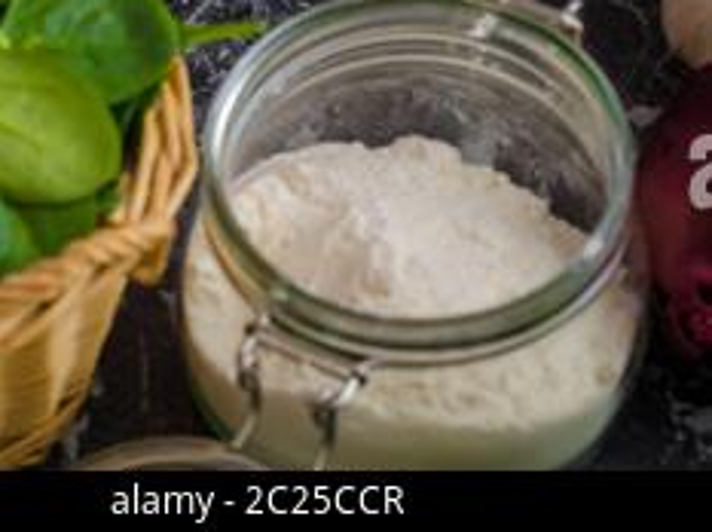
Depth estimate for the glass jar at [423, 362], please. (in cm)
about 91.2 cm
What's the z-distance of the jar metal clasp at [322, 365] from the camera, in cm?
about 92.4 cm
Please tell me the depth of the point at [44, 56] as seen from the camera. (in cm)
about 91.4 cm
Compute the depth of the point at [692, 310] in camera coordinates. (in cm)
about 98.5 cm
Has the point at [334, 331] got more than 230 cm of space between it and the camera? Return a boolean.
false
What's the range from the camera to the point at [123, 62], in cm?
about 92.9 cm
What is the true 3D distance from the glass jar at [423, 362] to the jar metal clasp at [322, 365], in cm?
about 2.5 cm
